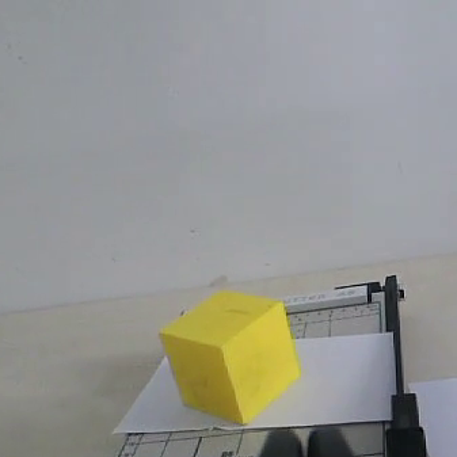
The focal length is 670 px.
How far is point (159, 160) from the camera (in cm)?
68.0
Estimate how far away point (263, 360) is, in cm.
43.8
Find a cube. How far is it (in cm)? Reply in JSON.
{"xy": [232, 353], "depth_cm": 41.5}
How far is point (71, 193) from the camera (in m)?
0.709
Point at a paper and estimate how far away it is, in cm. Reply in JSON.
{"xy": [346, 385], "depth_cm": 45.1}
